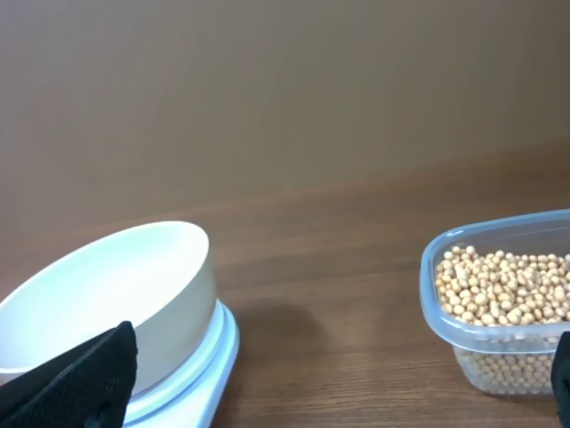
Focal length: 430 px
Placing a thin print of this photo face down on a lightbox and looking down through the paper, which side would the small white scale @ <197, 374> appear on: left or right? right
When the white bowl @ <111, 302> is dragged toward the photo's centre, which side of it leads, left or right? right
